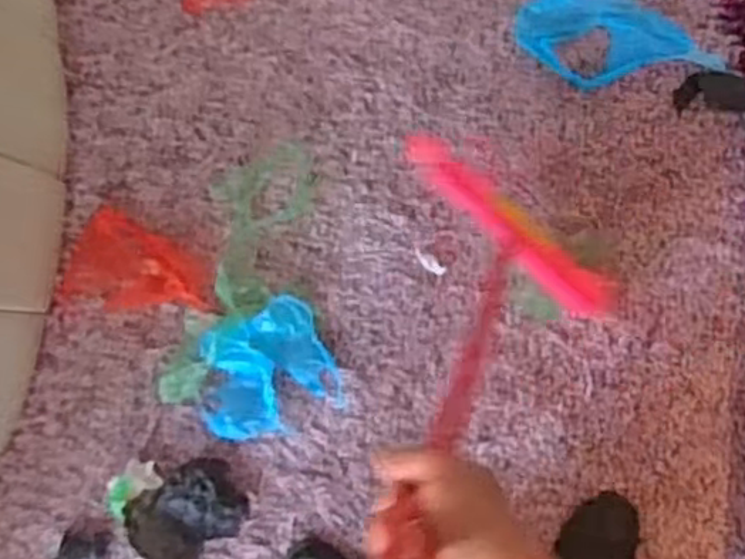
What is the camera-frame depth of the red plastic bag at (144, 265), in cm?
123.3
